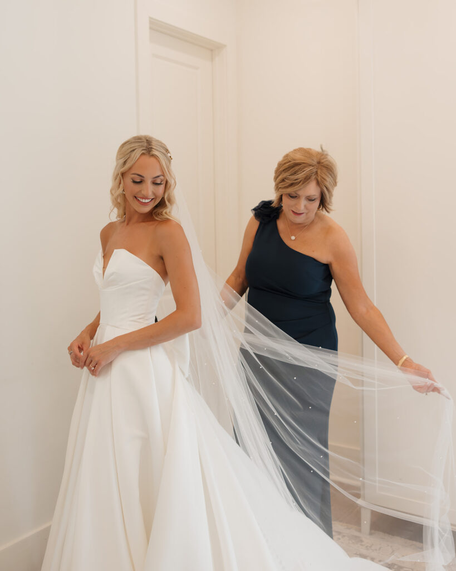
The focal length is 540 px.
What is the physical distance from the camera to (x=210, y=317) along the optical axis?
183cm

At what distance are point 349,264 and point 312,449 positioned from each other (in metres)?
0.70

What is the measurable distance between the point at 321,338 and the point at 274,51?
5.94ft

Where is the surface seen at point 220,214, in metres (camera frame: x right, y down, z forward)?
(-0.05, -0.42, 3.26)

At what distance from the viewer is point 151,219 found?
1810 mm

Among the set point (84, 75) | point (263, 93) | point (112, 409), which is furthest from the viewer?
point (263, 93)

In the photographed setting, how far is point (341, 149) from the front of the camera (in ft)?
9.62

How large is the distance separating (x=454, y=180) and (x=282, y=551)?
1558 millimetres

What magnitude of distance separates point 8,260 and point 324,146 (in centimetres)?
179

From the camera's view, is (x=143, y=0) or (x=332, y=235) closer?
(x=332, y=235)

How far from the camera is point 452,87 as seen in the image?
2.20 metres

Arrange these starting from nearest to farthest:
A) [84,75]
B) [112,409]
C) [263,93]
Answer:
1. [112,409]
2. [84,75]
3. [263,93]

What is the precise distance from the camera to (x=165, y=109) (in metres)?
2.92

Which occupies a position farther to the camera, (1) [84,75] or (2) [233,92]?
(2) [233,92]

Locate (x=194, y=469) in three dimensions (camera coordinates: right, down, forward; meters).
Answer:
(-0.09, 0.52, 1.53)

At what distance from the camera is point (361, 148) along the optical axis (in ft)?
7.99

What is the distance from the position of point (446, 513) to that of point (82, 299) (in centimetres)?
165

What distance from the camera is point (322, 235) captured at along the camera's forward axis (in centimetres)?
212

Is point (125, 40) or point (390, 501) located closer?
point (390, 501)

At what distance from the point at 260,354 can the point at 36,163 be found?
1.16 metres

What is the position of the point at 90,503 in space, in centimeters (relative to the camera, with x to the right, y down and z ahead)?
(-39, 62, 153)

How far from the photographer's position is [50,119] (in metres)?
2.21

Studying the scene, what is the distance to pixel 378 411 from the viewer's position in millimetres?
2166
